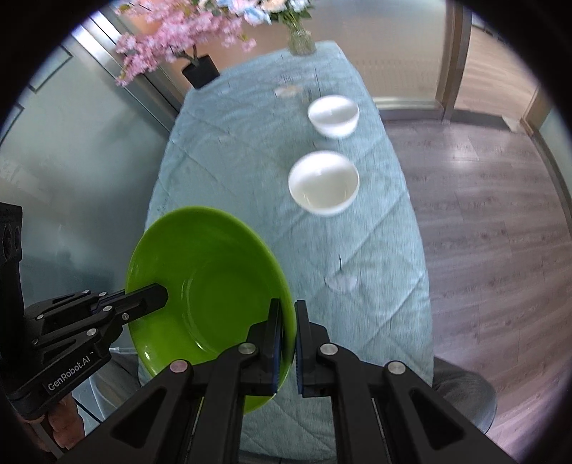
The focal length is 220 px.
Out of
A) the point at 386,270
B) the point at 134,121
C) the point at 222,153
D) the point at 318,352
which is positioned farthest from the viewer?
the point at 134,121

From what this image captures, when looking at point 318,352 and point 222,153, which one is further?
point 222,153

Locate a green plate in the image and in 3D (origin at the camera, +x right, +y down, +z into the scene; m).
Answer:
(215, 278), at (-0.047, 0.021, 0.135)

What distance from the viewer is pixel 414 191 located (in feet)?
2.525

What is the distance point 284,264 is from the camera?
1.117 feet

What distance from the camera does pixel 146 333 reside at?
113mm

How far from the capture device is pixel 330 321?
0.297 meters

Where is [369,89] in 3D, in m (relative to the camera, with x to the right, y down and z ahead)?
(0.395, -0.763, 0.808)

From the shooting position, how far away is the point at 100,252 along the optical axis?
0.670 metres

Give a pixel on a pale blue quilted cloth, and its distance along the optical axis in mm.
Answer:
[232, 161], 438 mm

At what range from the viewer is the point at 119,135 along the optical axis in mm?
645

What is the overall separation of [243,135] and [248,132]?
0.62 inches

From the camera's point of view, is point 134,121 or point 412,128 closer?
point 134,121

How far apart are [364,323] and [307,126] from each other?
387mm

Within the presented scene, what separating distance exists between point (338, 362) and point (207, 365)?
45 mm

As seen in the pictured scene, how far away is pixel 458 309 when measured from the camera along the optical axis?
1.976 ft

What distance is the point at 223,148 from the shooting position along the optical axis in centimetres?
46.1

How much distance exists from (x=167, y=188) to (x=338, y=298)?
467mm

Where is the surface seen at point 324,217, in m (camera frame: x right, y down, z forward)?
(0.059, -0.046, 0.345)
